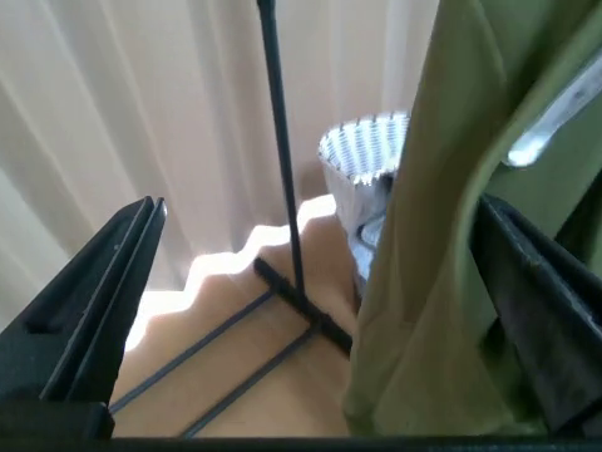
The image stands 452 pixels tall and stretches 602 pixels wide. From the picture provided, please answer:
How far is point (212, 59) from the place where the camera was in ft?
2.710

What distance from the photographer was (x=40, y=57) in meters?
0.645

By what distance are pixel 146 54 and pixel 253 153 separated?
34.0cm

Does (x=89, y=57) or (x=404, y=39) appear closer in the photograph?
(x=89, y=57)

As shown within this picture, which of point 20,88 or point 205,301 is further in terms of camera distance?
point 205,301

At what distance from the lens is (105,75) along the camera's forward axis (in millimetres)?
729

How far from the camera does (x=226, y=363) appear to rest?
98.3 centimetres

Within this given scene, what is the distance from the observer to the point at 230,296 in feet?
3.715

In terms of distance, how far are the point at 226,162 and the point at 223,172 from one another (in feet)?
0.087

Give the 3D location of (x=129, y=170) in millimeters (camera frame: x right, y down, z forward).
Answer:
(-363, -119, 846)

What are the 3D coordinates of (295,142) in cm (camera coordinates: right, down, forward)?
(-1.7, -21.7, 105.9)

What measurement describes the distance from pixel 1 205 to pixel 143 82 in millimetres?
344

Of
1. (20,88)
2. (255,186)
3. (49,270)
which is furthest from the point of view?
(255,186)

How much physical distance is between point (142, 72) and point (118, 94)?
0.205 ft

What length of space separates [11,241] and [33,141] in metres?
0.202

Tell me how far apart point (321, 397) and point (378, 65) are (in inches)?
32.83

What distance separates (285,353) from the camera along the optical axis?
0.991 meters

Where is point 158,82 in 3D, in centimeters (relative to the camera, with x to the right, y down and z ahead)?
(-27.8, -28.0, 78.1)

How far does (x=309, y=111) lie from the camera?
1032 mm

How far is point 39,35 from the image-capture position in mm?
633

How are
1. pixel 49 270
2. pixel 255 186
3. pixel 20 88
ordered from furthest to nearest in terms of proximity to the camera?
1. pixel 255 186
2. pixel 49 270
3. pixel 20 88

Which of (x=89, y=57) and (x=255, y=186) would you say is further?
(x=255, y=186)

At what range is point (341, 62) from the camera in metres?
1.011
